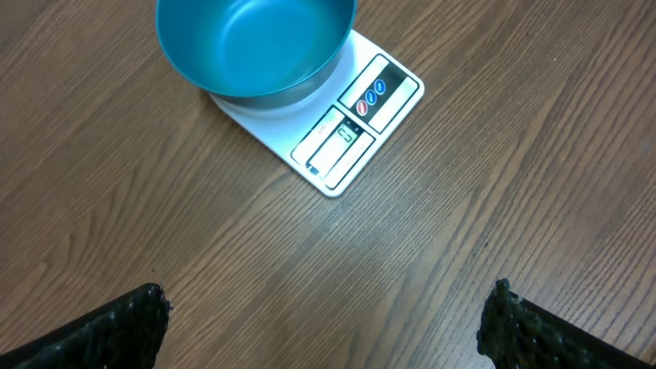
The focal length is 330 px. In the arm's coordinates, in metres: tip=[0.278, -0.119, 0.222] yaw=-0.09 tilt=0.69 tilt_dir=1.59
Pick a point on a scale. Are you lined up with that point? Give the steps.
Scale: pixel (381, 103)
Where the gripper would land if lowered vertically: (348, 275)
Offset right in the image ≈ 0.034 m
Offset up in the image ≈ 0.167 m
Image right, in the arm's axes = (cos(yaw), sin(yaw)) = (cos(-0.09), sin(-0.09)) = (0.996, -0.090)
Image up, in the arm's axes = (-sin(yaw), cos(yaw)) = (0.090, 0.996)
Move = offset right * image right + offset up * image up = 0.034 * (0.996, -0.090) + 0.167 * (0.090, 0.996) = (0.049, 0.163) m
Target = tip + move = (0.278, -0.119) + (0.049, 0.163) = (0.327, 0.044) m
Length of the move = sqrt(0.049^2 + 0.163^2) = 0.170 m
Lined up (within 0.02 m)? 0.170 >= 0.02, so no
